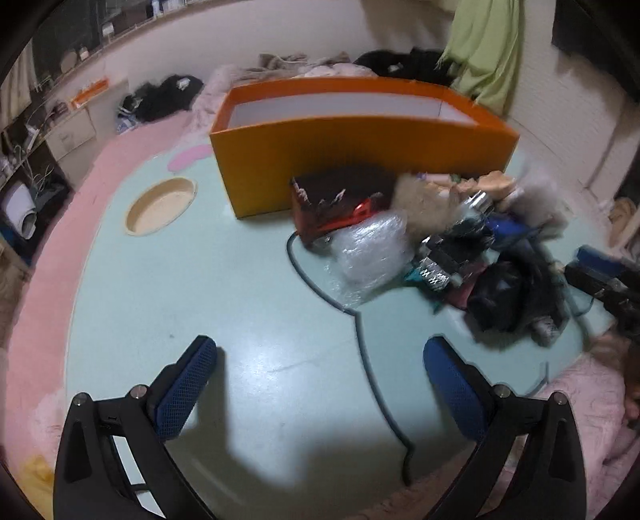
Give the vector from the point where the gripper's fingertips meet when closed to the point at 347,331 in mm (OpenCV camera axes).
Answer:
(15, -2, -9)

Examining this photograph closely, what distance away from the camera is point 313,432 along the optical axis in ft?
0.306

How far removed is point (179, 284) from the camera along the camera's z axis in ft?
0.459

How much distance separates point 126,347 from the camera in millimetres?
113

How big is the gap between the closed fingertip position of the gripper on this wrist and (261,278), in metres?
0.045

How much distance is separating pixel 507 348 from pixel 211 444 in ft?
0.555

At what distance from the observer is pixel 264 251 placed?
15.3 centimetres

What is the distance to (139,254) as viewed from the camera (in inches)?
6.14

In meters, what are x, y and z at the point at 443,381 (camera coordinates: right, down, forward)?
(0.052, 0.048, 0.086)

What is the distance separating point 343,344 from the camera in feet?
0.388

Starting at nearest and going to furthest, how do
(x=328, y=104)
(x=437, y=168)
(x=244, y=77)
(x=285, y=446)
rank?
(x=285, y=446) < (x=437, y=168) < (x=328, y=104) < (x=244, y=77)

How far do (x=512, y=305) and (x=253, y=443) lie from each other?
0.137 meters

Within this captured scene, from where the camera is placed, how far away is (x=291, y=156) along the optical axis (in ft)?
0.436

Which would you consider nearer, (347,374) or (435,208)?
(347,374)

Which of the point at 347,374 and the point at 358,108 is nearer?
the point at 347,374

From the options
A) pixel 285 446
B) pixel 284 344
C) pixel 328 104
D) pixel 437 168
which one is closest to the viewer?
pixel 285 446

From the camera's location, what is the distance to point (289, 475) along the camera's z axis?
3.17 inches

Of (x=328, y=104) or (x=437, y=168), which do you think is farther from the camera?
(x=328, y=104)

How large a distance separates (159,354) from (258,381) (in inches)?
2.45

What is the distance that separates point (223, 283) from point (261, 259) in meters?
0.028

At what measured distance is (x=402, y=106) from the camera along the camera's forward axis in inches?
9.25

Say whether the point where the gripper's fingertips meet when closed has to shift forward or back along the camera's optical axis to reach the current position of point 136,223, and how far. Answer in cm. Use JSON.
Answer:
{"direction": "forward", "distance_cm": 5.5}

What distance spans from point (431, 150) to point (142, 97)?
139.3 cm

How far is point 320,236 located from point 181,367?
0.324ft

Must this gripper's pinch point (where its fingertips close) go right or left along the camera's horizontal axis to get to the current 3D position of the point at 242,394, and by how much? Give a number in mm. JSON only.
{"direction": "left", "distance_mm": 37}

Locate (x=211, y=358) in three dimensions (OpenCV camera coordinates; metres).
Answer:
(-0.050, 0.043, 0.103)

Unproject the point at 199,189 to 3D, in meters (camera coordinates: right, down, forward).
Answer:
(-0.108, -0.072, 0.197)
